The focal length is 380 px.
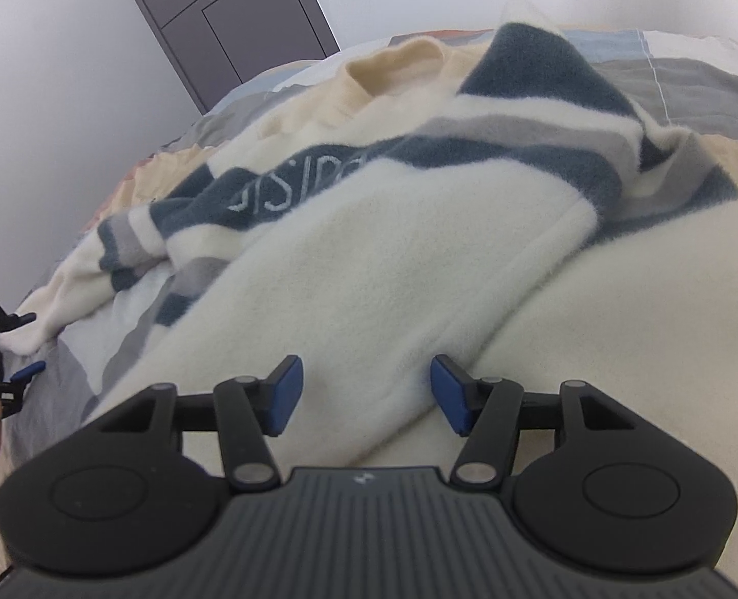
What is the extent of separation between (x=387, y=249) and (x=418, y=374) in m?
0.062

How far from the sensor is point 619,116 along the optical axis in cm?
19.2

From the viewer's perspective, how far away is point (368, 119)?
356 millimetres

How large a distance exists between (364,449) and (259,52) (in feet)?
5.015

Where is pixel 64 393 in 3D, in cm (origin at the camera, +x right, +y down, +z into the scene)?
(-30.4, 10.1, 28.5)

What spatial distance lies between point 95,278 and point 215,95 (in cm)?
155.1

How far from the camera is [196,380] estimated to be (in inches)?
7.10

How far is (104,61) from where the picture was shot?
1.153 meters

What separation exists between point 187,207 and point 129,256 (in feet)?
0.309

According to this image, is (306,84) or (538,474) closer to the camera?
(538,474)

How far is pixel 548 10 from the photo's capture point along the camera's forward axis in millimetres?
692

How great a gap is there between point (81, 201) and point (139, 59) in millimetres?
720

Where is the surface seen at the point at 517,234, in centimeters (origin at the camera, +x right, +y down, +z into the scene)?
(6.9, -3.0, 16.8)

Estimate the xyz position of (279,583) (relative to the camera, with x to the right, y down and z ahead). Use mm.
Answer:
(-11, 36, 37)

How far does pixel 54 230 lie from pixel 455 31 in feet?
5.448

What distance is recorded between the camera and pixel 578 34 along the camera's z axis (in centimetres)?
37.8

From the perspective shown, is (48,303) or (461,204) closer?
(461,204)

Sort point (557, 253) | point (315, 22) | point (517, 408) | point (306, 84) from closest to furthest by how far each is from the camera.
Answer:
1. point (517, 408)
2. point (557, 253)
3. point (306, 84)
4. point (315, 22)

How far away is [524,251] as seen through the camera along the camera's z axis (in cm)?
16.4

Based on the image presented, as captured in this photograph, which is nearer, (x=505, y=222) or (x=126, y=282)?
(x=505, y=222)

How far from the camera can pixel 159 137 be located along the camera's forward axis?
1516mm

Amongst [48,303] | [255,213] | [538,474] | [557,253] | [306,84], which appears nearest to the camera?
[538,474]

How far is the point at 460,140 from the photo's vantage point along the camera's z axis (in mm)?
226
